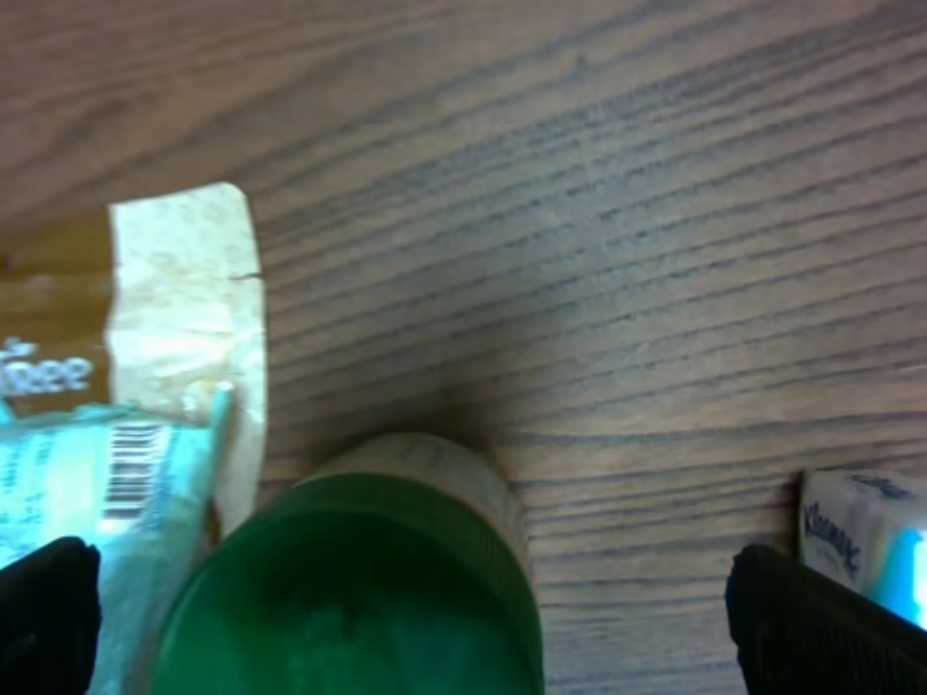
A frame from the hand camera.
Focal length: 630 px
If I flick the small teal pack near [904, 541] sideways toward whichever left-or-right border of the image is farthest, does it go left or right?
Answer: left
From the camera's view, does putting your hand on the left side of the small teal pack near [904, 541] and pushing move the small teal pack near [904, 541] toward the green-lidded plastic jar near [360, 597]?
Answer: no
